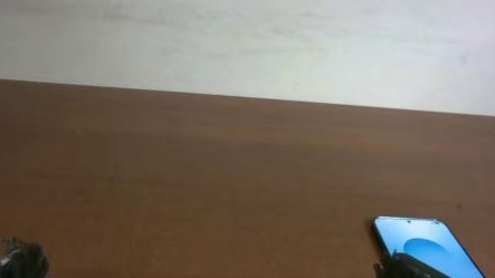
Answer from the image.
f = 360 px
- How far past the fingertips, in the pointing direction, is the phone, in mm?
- 203 mm.
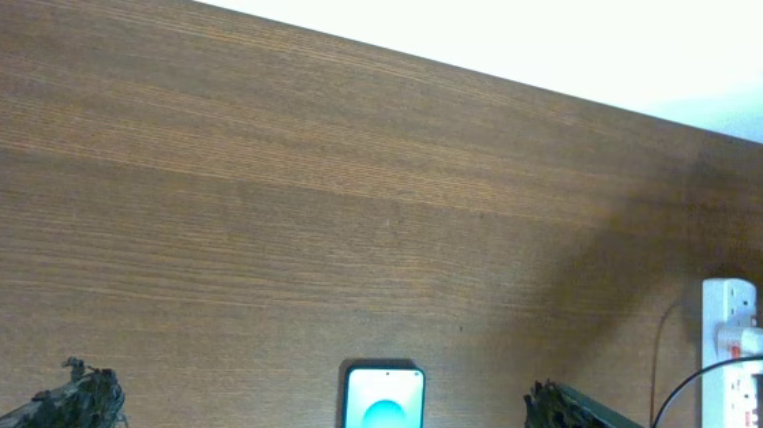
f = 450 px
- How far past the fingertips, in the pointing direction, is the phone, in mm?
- 219 mm.
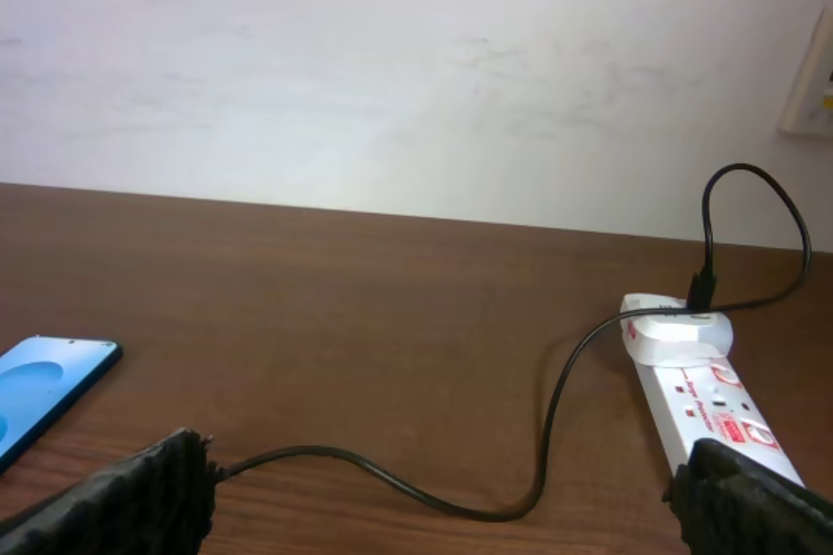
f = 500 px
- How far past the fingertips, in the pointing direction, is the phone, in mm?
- 183 mm.
